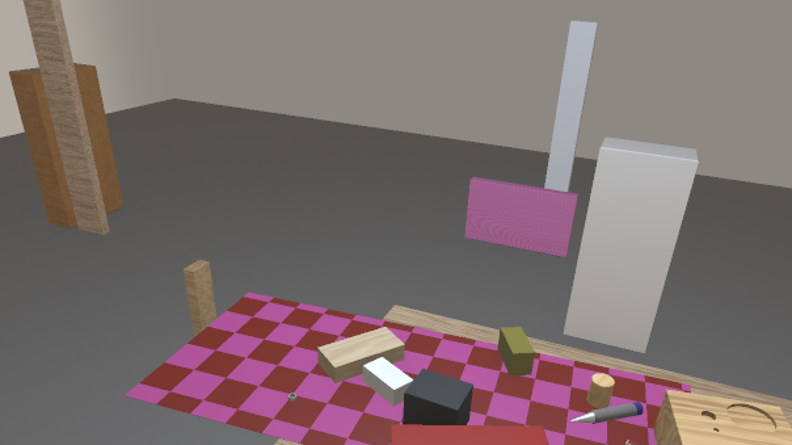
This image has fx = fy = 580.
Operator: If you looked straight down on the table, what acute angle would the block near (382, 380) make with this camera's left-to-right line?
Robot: 50°
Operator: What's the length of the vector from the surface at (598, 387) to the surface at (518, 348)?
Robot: 4.5 inches
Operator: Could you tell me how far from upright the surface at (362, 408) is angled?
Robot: 90°
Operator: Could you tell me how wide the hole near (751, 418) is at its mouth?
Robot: 1.9 inches
